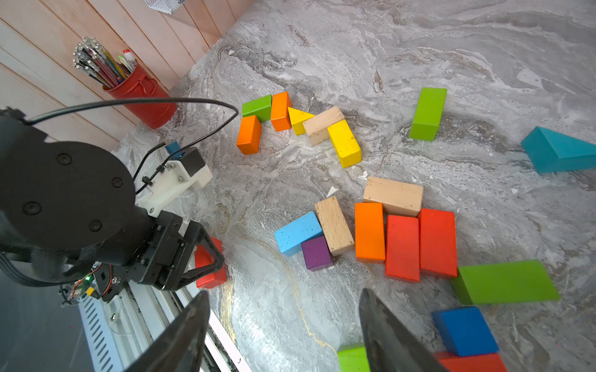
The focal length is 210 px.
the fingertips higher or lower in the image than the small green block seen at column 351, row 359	higher
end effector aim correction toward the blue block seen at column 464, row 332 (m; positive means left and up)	(-0.149, -0.094)
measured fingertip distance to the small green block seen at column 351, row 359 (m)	0.153
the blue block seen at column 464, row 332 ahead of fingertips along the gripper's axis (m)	0.043
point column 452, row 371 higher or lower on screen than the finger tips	lower
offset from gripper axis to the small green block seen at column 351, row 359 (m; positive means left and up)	(-0.060, -0.134)
